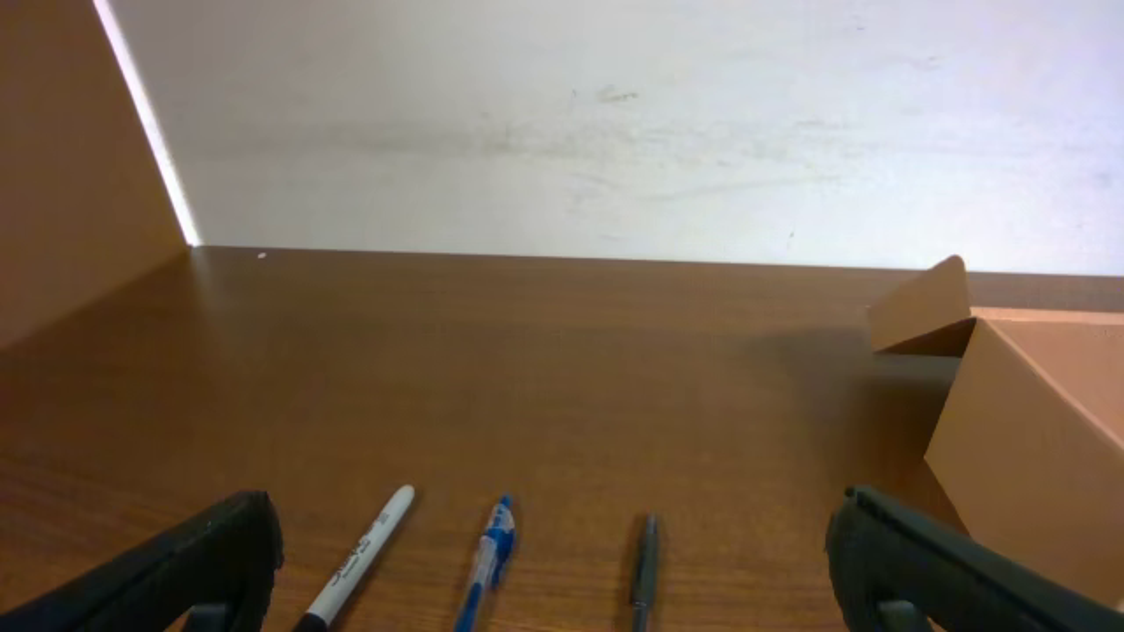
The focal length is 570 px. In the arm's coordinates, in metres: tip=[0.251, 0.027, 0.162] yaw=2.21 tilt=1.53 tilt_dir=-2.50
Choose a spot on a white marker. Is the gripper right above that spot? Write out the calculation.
White marker: pixel (348, 573)
Where the gripper would land: below the image
Offset right in the image ≈ -0.107 m
Offset up in the image ≈ 0.114 m
Image right, in the arm's axes = (cos(yaw), sin(yaw)) = (cos(2.21), sin(2.21)) = (-0.597, 0.803)
Image up, in the arm's axes = (-sin(yaw), cos(yaw)) = (-0.803, -0.597)
Move = offset right × image right + offset up × image up = -0.107 × (-0.597, 0.803) + 0.114 × (-0.803, -0.597) = (-0.028, -0.154) m
Goal = tip + move = (0.251, 0.027) + (-0.028, -0.154) = (0.223, -0.127) m
Distance to move = √((-0.028)² + (-0.154)²) = 0.157 m
Lined up (within 0.02 m)? 0.157 ≥ 0.02, so no
